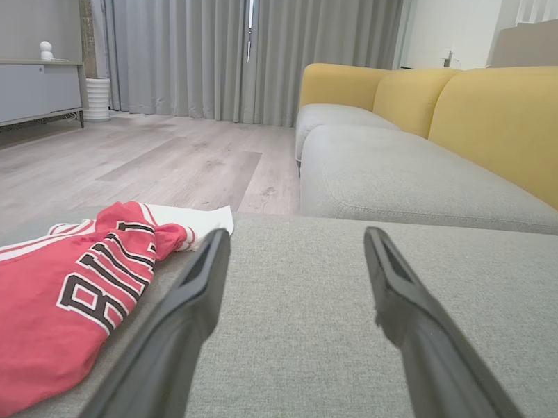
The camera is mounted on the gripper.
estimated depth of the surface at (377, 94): 2.662 m
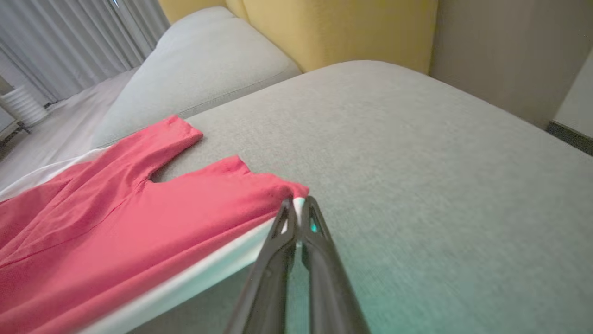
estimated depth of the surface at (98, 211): 0.206 m
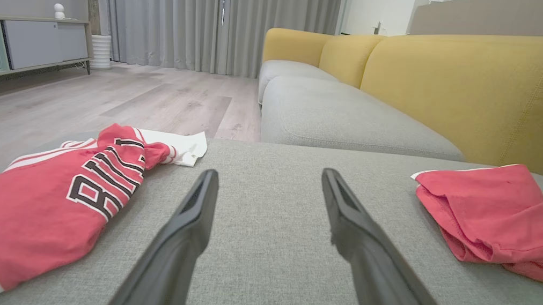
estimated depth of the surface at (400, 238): 0.274 m
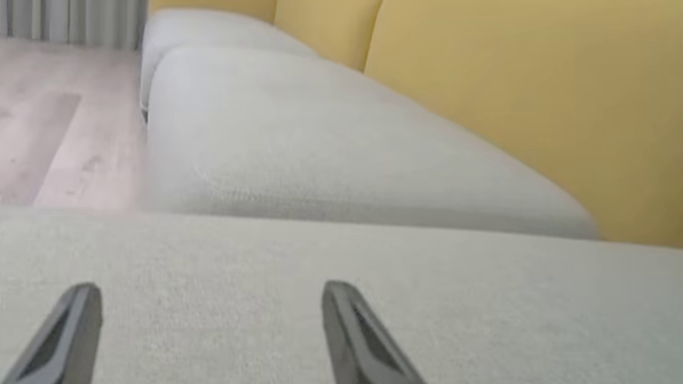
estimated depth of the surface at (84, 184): 1.344 m
